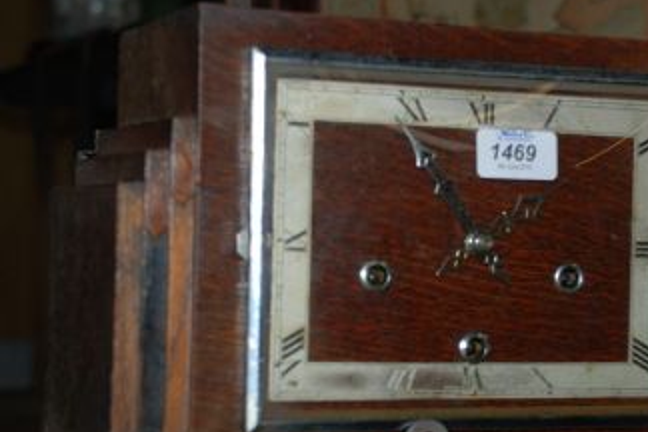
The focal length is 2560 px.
[request] Roughly how far is the ornate clock hand near column 441, row 181 from the wooden clock case near column 193, row 313 in the actual scene? Measure in inches. No need to be exact. Just the number.
[reply] 5
[request] What's the distance from my viewpoint to the oak clock case near column 397, row 277? Measure in inches. No need to be exact. Just the number.
[reply] 41
[request] distance camera the ornate clock hand near column 441, row 181
Measure in inches. No need to be exact. Just the number.
[reply] 41
